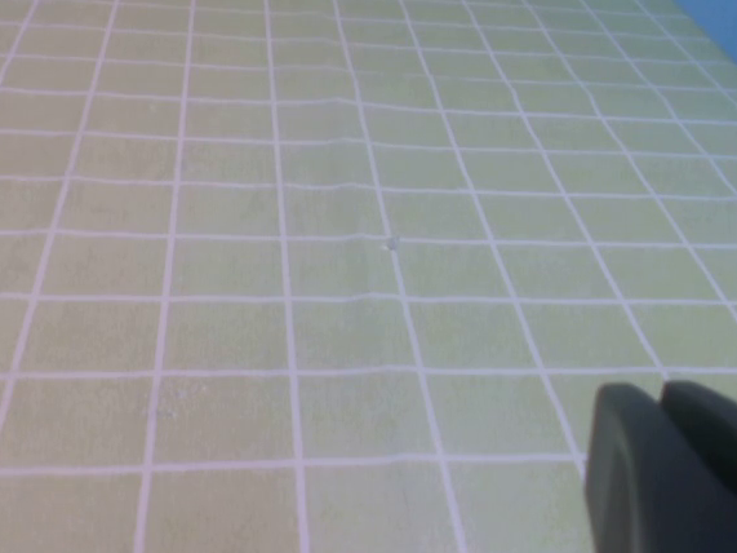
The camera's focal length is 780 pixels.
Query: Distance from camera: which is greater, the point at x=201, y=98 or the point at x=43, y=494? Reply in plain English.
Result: When the point at x=201, y=98 and the point at x=43, y=494 are compared by camera distance, the farther is the point at x=201, y=98.
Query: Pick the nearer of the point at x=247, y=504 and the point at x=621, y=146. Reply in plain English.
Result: Between the point at x=247, y=504 and the point at x=621, y=146, the one closer to the camera is the point at x=247, y=504.
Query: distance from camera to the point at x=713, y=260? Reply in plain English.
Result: The distance between the camera and the point at x=713, y=260 comes out to 16.7 inches.
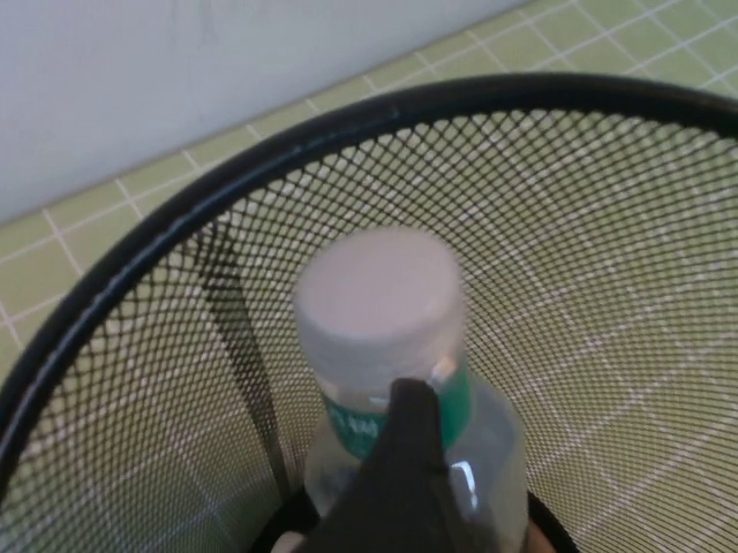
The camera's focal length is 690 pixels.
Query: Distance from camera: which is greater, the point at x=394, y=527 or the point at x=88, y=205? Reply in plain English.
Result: When the point at x=394, y=527 and the point at x=88, y=205 are compared by camera distance, the farther is the point at x=88, y=205.
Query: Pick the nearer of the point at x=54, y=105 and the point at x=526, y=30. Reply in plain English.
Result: Between the point at x=54, y=105 and the point at x=526, y=30, the one closer to the camera is the point at x=54, y=105.
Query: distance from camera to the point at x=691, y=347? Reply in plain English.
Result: The distance between the camera and the point at x=691, y=347 comes out to 16.5 inches.
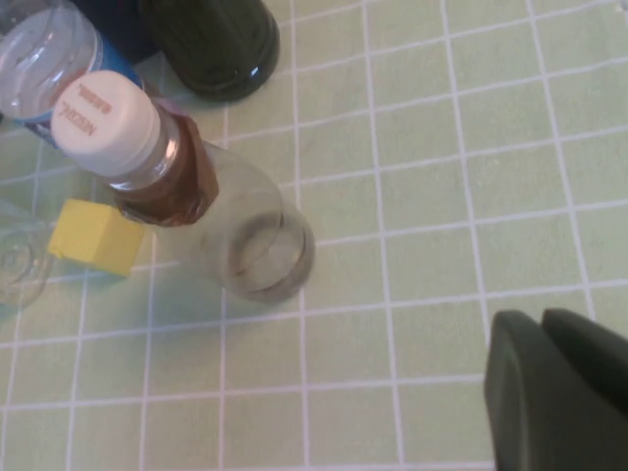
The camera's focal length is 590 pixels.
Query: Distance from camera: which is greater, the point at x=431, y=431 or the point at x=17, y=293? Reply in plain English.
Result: When the point at x=431, y=431 and the point at x=17, y=293 are compared by camera distance, the farther is the point at x=17, y=293.
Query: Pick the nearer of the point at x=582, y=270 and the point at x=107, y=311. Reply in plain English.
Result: Between the point at x=582, y=270 and the point at x=107, y=311, the one closer to the camera is the point at x=582, y=270.
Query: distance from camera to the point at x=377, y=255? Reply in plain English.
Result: The distance between the camera and the point at x=377, y=255 comes out to 14.0 inches.
